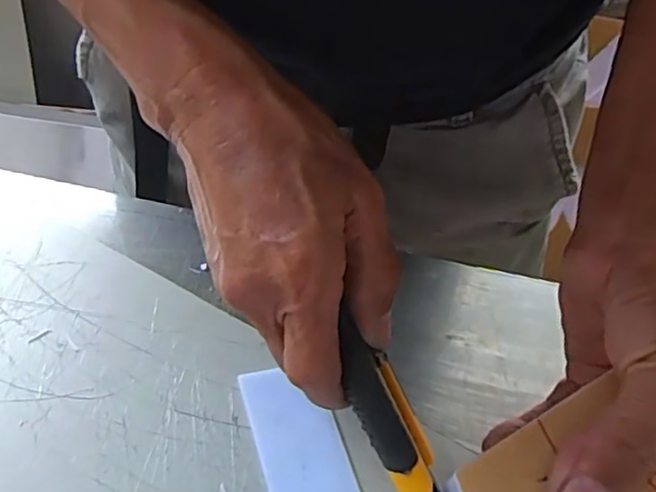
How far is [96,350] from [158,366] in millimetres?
32

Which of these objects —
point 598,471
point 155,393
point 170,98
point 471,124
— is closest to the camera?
point 598,471

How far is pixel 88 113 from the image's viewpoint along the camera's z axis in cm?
103.8

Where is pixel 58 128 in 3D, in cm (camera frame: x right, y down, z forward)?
(-47.1, -20.4, 104.3)

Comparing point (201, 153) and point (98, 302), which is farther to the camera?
point (98, 302)

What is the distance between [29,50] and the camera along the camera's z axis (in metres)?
0.99

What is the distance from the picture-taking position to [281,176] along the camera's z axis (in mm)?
232

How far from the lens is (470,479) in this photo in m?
0.24

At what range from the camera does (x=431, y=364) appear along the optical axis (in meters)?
0.33

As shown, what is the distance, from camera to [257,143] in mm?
236

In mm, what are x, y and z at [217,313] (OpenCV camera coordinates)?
(-58, 35, 321)

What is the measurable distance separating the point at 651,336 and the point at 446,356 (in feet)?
0.37

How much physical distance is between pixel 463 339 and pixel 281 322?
0.449ft

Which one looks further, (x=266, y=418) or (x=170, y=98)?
(x=266, y=418)

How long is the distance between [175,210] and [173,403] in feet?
0.42

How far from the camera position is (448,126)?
0.44 m

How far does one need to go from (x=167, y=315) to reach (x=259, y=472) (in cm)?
9.3

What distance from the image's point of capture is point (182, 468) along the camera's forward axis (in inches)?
10.52

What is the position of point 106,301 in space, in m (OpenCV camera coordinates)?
(-0.116, 0.029, 0.314)

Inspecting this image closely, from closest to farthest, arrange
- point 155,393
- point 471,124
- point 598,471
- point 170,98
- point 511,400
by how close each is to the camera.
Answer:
point 598,471 → point 170,98 → point 155,393 → point 511,400 → point 471,124

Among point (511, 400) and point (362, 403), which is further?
point (511, 400)

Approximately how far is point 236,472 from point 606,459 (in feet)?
0.47

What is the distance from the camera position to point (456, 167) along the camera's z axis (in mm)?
447
